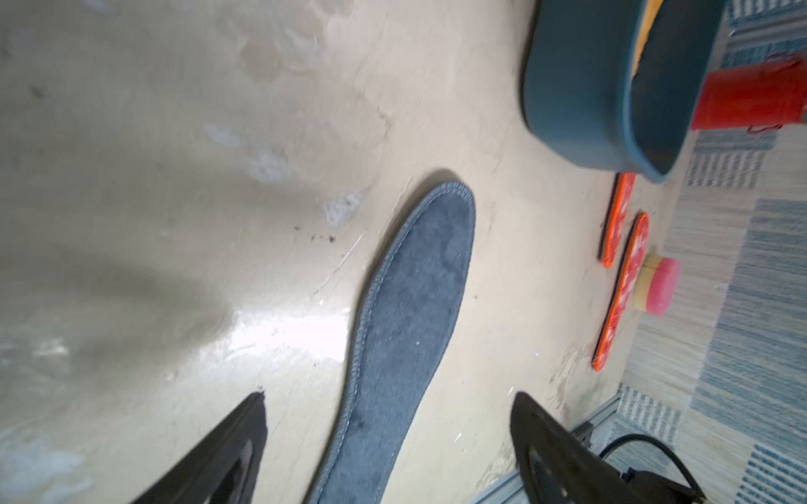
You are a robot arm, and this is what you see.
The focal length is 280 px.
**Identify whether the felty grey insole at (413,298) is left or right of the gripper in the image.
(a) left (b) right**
(b) right

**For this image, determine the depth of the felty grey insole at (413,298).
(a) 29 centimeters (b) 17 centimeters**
(b) 17 centimeters

